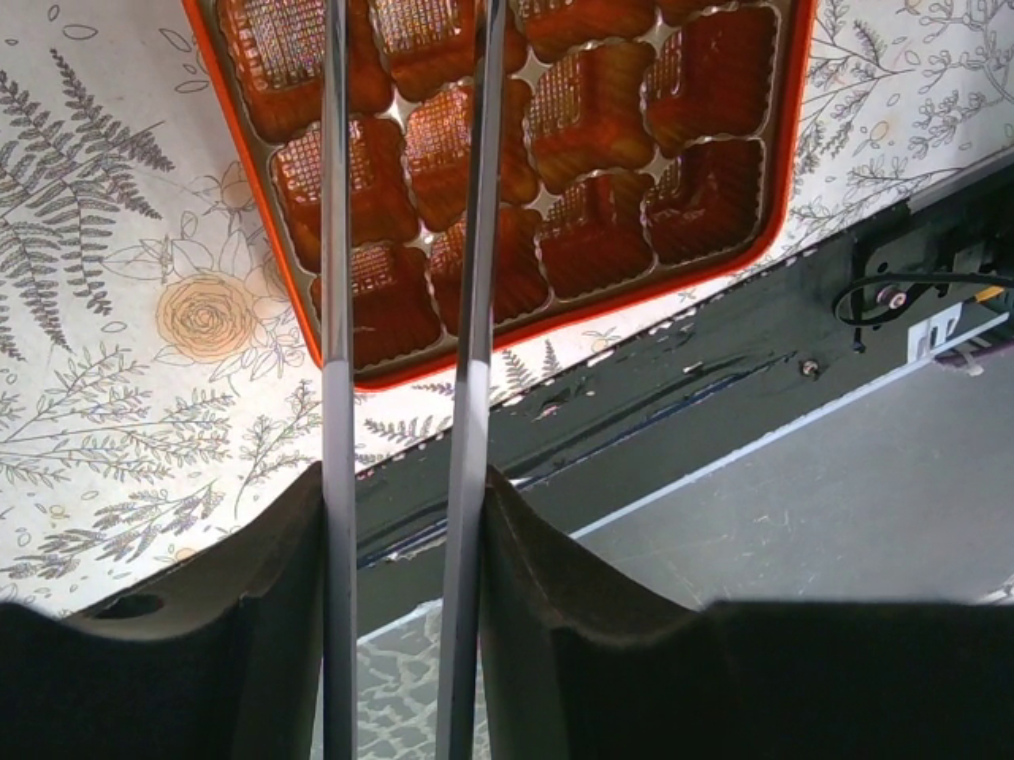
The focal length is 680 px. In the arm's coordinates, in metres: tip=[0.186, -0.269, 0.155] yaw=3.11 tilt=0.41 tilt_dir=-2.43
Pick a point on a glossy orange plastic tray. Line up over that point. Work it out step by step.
Glossy orange plastic tray: pixel (651, 83)
Going straight down, the gripper lands at: (316, 282)
Gap right in the picture: about 0.118 m
Gap up in the picture: about 0.056 m
Picture right, in the arm's axes = (cos(yaw), sin(yaw)) = (cos(3.11), sin(3.11)) = (-1.000, 0.032)
Picture up, in the arm's axes = (-sin(yaw), cos(yaw)) = (-0.032, -1.000)
Move = gap right * picture right + gap up * picture up = 0.118 * (-1.000, 0.032) + 0.056 * (-0.032, -1.000) = (-0.120, -0.052) m
Target = tip + move = (0.186, -0.269) + (-0.120, -0.052) = (0.066, -0.321) m
Length of the move = sqrt((-0.120)^2 + (-0.052)^2) = 0.131 m
Lined up before moving (within 0.02 m)? 0.131 >= 0.02, so no
